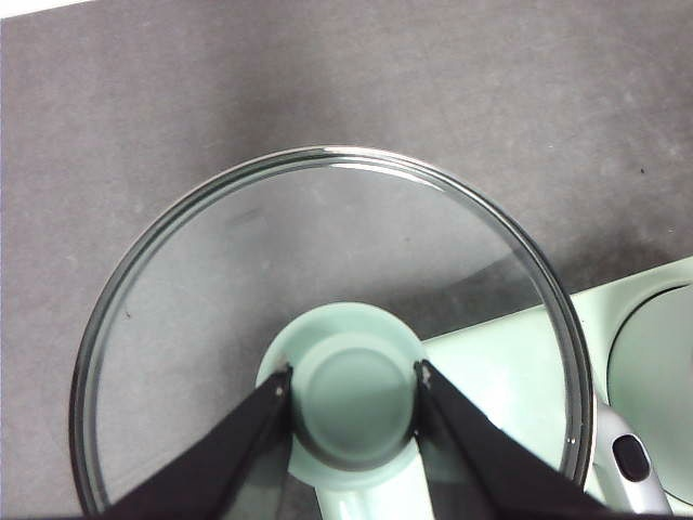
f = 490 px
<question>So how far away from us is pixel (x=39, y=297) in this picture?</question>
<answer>Pixel (x=39, y=297) lies at roughly 15 in from the camera.</answer>
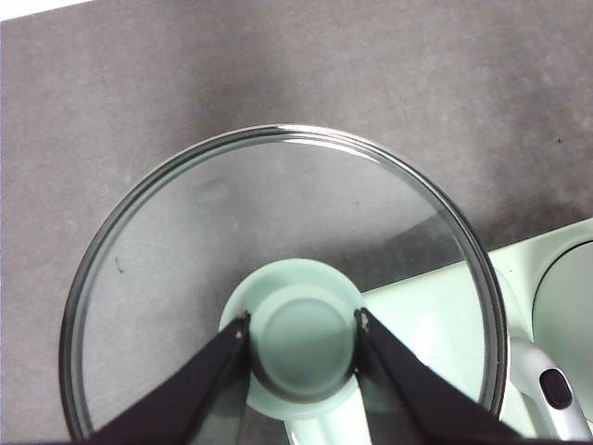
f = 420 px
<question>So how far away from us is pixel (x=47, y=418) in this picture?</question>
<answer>Pixel (x=47, y=418) lies at roughly 14 in from the camera.</answer>
